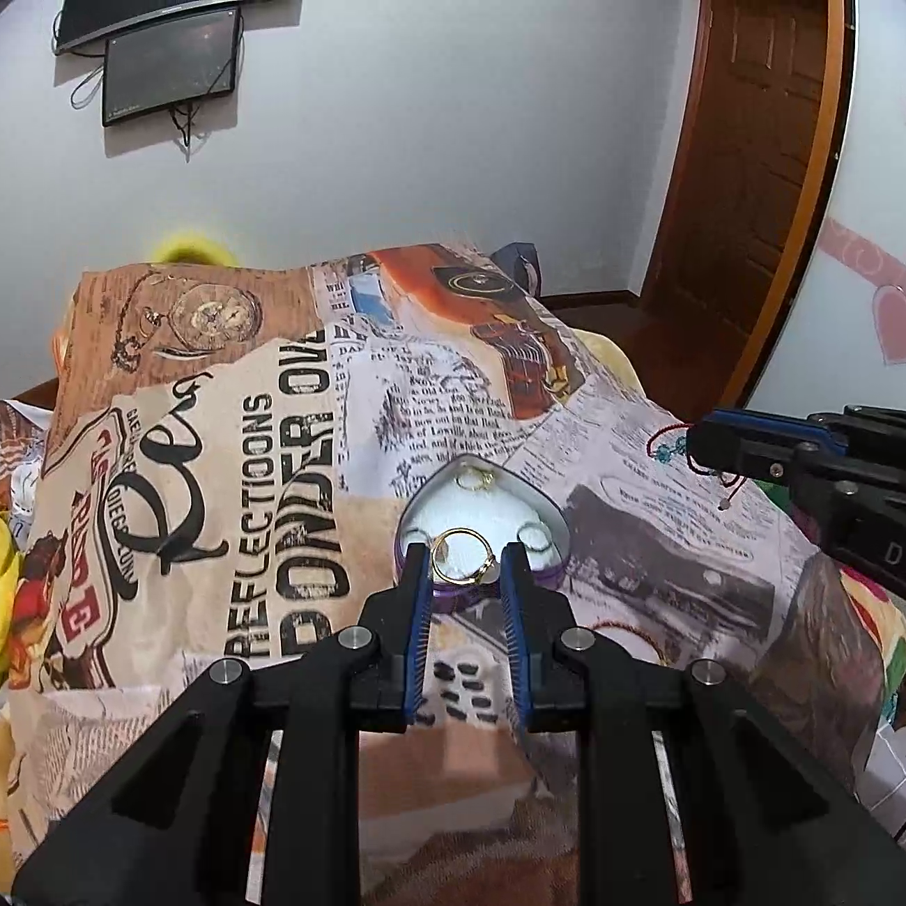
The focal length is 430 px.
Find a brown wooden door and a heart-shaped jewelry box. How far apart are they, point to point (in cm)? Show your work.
Brown wooden door: at (746, 161), depth ≈ 123.7 cm
Heart-shaped jewelry box: at (554, 520), depth ≈ 25.3 cm
Difference across the image ≈ 171.5 cm
Depth difference = 123.7 - 25.3 = 98.4 cm
Total distance = sqrt(difference across the image^2 + depth difference^2) = sqrt(171.5^2 + 98.4^2) = 197.7 cm
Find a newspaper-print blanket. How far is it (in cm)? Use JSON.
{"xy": [301, 446], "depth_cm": 29.0}
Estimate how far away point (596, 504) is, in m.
0.299
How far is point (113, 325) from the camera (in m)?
0.400
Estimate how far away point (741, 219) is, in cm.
139.0
